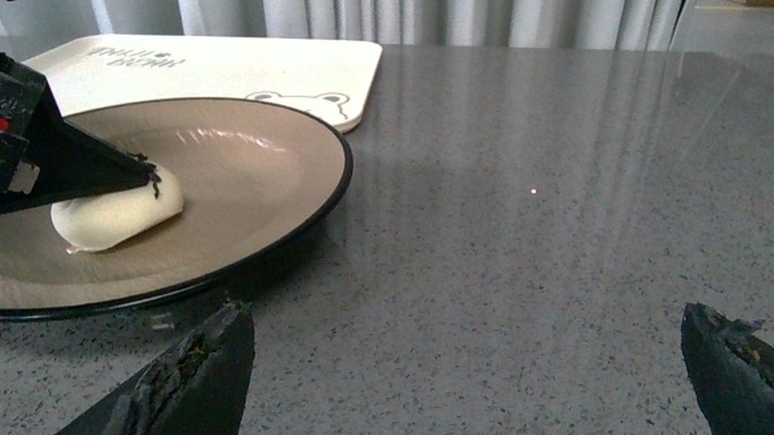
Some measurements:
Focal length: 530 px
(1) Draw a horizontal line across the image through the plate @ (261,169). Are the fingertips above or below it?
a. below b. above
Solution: a
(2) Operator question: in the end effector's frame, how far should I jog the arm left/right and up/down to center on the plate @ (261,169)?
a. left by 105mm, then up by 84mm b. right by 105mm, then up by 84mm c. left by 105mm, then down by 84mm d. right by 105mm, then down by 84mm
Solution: c
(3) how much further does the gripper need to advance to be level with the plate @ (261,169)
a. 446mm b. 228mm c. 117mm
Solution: b
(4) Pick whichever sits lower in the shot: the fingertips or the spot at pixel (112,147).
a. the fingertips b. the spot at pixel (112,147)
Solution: a
